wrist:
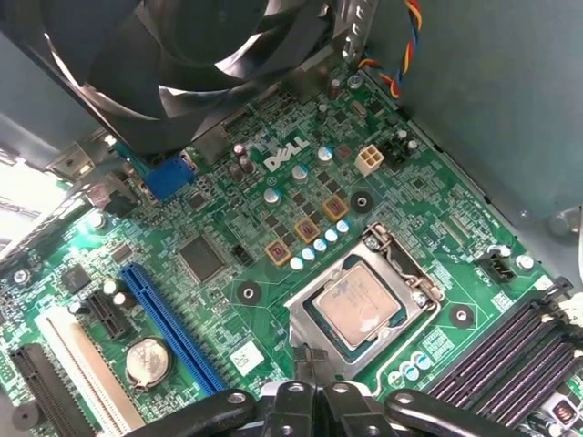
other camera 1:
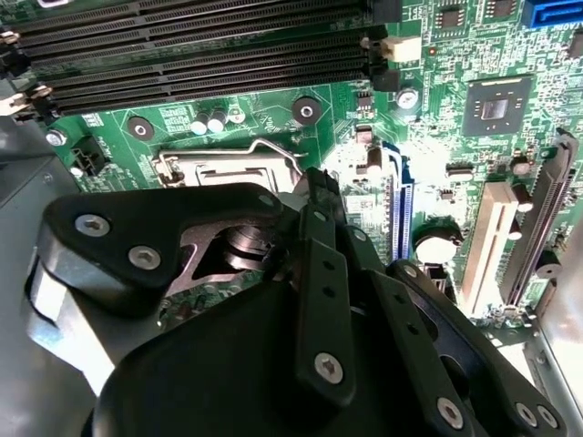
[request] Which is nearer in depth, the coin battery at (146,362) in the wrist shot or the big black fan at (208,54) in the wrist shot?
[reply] big black fan
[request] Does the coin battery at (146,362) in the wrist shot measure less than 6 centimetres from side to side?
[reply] Yes.
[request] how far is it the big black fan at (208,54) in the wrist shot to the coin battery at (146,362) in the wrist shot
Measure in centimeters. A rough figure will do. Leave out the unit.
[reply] 13
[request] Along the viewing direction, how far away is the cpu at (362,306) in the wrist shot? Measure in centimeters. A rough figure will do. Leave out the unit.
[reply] 17
